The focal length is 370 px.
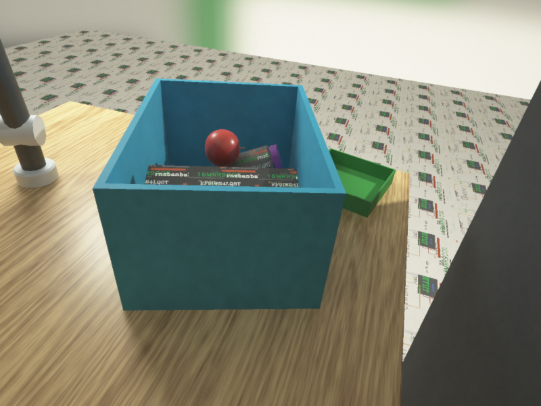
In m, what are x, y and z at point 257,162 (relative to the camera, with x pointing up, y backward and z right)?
(0.079, -0.732, -0.025)

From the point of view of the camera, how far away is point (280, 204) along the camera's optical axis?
18.20 inches

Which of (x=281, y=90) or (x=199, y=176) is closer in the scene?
(x=199, y=176)

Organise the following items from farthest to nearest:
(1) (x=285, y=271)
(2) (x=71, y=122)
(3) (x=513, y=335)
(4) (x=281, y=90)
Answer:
(2) (x=71, y=122)
(4) (x=281, y=90)
(3) (x=513, y=335)
(1) (x=285, y=271)

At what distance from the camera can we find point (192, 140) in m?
0.827

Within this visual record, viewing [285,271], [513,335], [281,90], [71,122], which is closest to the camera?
[285,271]

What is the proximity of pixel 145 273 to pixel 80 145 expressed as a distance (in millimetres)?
594

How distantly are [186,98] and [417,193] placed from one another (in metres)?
2.226

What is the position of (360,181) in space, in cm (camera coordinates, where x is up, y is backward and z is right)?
(5.1, -90.0, 21.8)

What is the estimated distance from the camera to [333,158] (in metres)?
0.960

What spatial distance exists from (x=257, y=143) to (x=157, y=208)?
0.427 m

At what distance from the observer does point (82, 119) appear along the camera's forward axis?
42.55 inches

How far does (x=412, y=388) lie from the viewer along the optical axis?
3.773ft

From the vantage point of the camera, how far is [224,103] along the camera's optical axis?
78.3 cm

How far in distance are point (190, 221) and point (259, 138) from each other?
0.410m

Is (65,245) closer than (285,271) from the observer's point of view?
No

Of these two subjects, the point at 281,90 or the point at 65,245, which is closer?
the point at 65,245

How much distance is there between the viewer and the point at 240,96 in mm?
776

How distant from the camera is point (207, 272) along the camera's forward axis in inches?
20.61

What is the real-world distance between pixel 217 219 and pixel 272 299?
173 mm

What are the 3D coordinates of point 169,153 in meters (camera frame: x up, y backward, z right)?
(0.111, -0.843, -0.228)

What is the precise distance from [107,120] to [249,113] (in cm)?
52.0

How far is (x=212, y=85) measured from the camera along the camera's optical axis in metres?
0.759
